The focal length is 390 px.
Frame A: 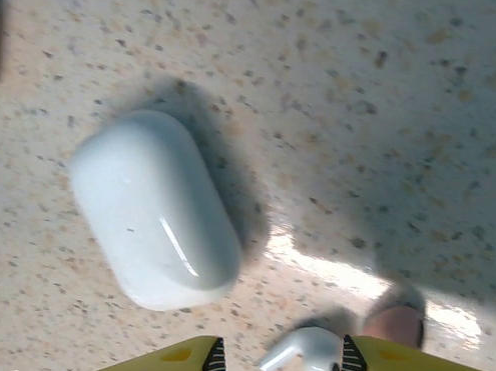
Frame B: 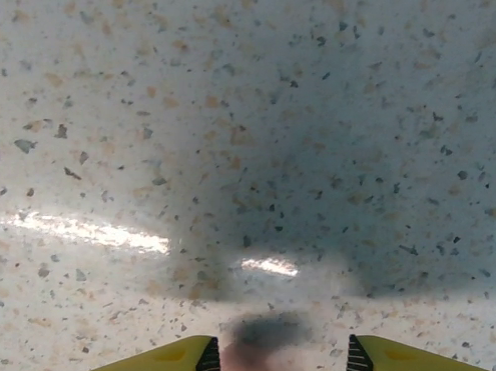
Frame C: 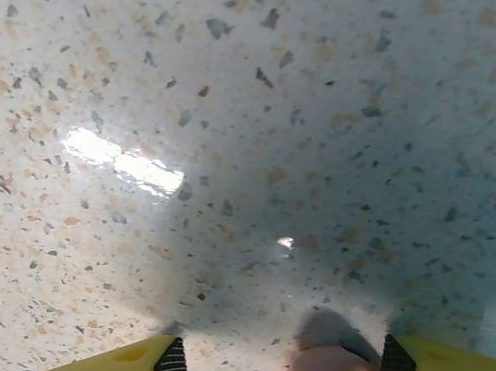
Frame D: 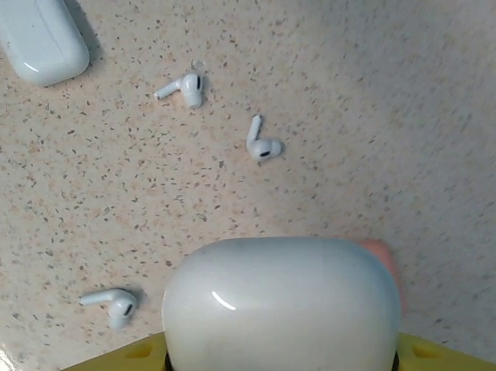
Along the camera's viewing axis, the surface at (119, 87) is 27.0 cm out.
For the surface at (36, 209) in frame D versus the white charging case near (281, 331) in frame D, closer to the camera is the white charging case near (281, 331) in frame D.
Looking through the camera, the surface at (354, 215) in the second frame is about 9.5 cm away.
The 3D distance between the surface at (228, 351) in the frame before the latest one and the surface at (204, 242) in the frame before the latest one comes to 3.3 cm.
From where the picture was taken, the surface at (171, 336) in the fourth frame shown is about 6.9 cm away.
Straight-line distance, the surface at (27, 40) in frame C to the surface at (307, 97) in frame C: 5.7 cm.
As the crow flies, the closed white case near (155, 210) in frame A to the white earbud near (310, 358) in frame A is 6.2 cm.
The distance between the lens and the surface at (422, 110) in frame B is 8.6 cm.
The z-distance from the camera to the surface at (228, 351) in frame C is 10.1 cm.
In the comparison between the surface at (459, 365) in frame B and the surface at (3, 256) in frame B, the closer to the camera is the surface at (459, 365) in frame B.
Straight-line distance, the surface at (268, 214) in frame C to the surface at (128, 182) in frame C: 3.2 cm.
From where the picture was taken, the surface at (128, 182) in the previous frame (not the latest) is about 8.9 cm away.
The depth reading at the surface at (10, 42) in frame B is 8.8 cm.
